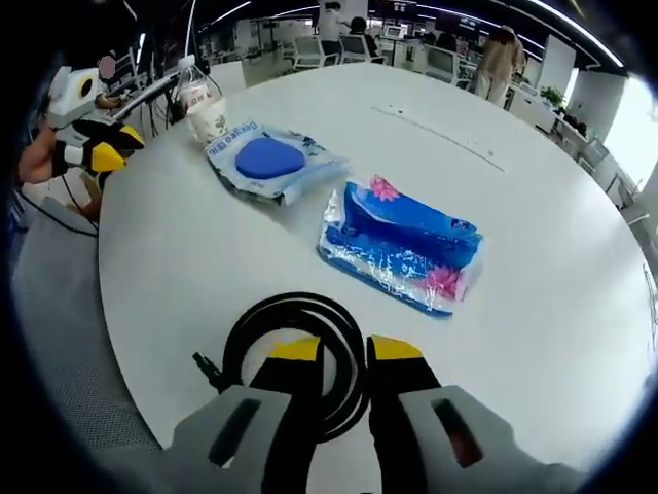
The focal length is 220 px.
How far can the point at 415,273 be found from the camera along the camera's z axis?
16.8 centimetres

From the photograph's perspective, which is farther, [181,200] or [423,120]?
[423,120]

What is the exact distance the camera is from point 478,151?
30.5 centimetres

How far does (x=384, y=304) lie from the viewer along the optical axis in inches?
6.32

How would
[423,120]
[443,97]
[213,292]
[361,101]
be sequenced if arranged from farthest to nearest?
[443,97] > [361,101] > [423,120] > [213,292]

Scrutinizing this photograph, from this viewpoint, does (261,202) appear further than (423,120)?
No

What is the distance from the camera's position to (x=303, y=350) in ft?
0.29

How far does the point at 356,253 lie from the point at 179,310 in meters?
0.17

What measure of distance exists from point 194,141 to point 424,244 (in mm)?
434

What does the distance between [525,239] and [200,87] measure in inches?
21.05

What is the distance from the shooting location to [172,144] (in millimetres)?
336

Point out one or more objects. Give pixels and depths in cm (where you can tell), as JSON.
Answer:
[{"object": "cable coil", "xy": [247, 327]}, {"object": "tissue packet", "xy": [404, 245], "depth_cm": 17.9}]

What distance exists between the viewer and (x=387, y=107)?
388 millimetres

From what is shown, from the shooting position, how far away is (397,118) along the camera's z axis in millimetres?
354

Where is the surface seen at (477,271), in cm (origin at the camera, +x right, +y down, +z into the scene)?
(11.5, 2.6, 15.5)

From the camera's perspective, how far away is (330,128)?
0.32m

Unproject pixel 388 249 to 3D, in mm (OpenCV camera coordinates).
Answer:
(41, 8, 181)

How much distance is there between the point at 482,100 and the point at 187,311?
39.42 inches
